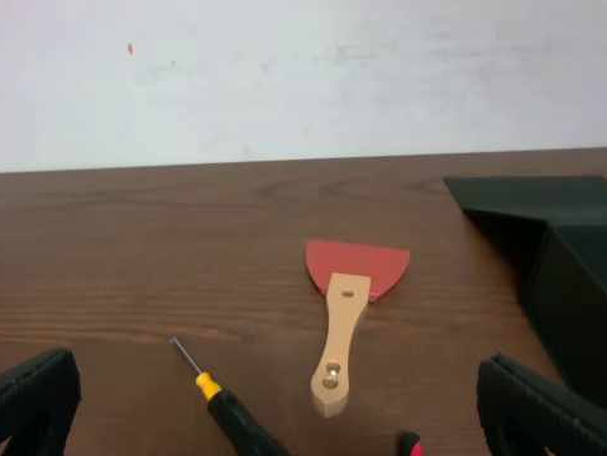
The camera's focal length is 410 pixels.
Prompt: If the gripper moved left, as seen from its wrist camera, would that carry it toward the orange-bladed scraper?
Response: no

Prompt: As the wrist camera sees it, which direction, left or right, takes the gripper away from contact with the orange-bladed scraper?
Response: left

